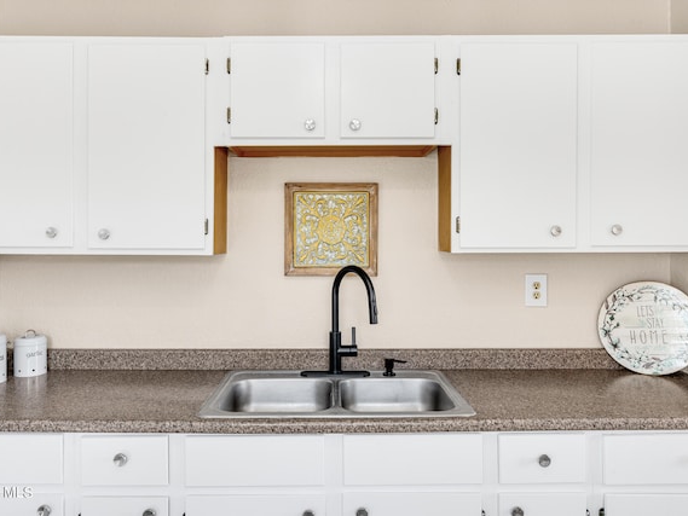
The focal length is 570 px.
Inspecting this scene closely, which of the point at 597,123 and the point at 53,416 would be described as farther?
the point at 597,123

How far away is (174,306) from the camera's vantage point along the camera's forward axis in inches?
85.6

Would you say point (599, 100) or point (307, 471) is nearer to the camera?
point (307, 471)

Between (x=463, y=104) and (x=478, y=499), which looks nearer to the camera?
(x=478, y=499)

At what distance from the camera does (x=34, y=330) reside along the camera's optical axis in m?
2.16

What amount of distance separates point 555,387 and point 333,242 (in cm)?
93

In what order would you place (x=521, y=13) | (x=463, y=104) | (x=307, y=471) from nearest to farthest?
1. (x=307, y=471)
2. (x=463, y=104)
3. (x=521, y=13)

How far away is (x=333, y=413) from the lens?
63.0 inches

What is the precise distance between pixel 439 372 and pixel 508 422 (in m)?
0.54

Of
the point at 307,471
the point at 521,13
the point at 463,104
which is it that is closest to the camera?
the point at 307,471

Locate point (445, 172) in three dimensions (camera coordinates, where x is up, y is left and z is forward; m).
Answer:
(0.30, -0.36, 2.00)

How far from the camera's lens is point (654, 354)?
2095 millimetres

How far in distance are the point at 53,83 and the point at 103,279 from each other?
2.40 feet

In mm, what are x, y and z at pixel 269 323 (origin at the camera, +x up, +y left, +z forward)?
(-252, 289, 2185)

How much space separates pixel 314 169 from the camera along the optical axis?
2170 mm

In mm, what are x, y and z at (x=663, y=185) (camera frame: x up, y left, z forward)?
(237, -1043, 1874)

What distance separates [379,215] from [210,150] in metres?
0.68

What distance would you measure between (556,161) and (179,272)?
1412 mm

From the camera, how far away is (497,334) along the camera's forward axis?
220 centimetres

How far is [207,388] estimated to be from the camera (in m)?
1.89

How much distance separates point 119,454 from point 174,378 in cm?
50

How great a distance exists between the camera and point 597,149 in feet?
6.15

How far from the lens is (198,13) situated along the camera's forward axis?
2167 mm
